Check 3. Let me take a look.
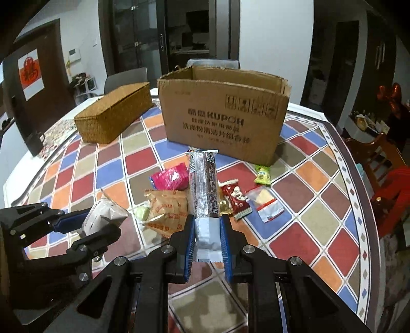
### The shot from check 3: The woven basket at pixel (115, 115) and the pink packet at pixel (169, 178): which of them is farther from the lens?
the woven basket

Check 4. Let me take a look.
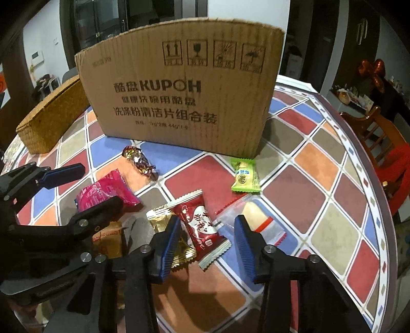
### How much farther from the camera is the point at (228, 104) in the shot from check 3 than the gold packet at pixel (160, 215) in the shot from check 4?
9.4 centimetres

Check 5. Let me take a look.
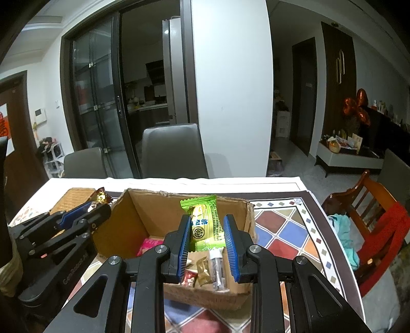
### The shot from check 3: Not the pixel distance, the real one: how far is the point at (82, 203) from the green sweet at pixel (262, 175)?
35.6 centimetres

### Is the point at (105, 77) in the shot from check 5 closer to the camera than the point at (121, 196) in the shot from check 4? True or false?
false

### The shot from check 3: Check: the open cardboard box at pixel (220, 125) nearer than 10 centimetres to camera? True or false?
false

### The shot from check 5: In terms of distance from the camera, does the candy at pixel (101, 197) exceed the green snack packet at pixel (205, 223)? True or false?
true

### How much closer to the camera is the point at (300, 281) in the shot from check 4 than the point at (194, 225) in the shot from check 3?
4.6 centimetres

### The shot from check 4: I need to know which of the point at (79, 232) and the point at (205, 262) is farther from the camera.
the point at (205, 262)

